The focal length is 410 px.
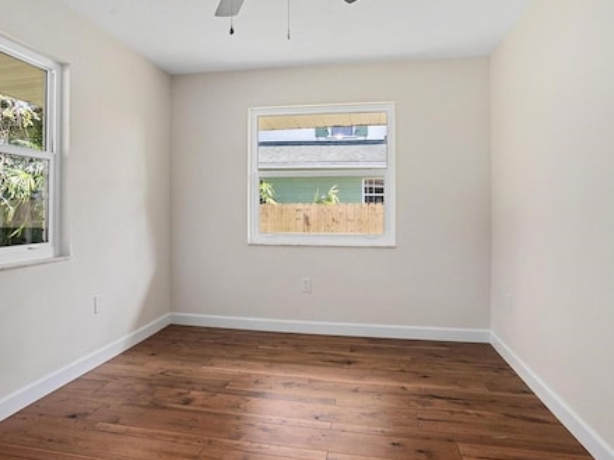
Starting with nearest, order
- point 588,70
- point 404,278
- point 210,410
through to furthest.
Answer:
point 588,70 < point 210,410 < point 404,278

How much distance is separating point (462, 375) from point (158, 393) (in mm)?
1982

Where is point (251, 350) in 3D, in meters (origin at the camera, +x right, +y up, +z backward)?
(-0.45, -0.96, -3.33)

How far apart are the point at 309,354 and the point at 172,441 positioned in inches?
55.8

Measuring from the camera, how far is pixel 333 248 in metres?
3.75

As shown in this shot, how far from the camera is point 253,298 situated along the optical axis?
12.7ft

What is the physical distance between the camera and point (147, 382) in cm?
268

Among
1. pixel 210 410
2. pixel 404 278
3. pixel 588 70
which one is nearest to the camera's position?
pixel 588 70

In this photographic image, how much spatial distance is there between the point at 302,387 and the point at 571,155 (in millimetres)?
2000

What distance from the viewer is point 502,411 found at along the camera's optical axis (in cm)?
237

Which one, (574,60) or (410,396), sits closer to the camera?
(574,60)

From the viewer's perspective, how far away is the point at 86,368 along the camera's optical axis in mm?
2817

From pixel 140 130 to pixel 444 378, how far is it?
9.84 feet

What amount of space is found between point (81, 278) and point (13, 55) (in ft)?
4.67

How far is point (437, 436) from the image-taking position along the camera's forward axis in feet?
6.87

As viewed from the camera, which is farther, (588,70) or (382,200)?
(382,200)

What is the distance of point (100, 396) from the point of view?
97.6 inches

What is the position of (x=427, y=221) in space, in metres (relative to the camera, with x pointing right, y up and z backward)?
(1.03, 0.08, -3.60)

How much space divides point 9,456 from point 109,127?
2.12 m

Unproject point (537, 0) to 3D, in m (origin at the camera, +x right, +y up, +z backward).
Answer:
(1.38, 1.38, -2.50)

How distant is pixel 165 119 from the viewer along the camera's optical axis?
382 cm

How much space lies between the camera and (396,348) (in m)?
3.40
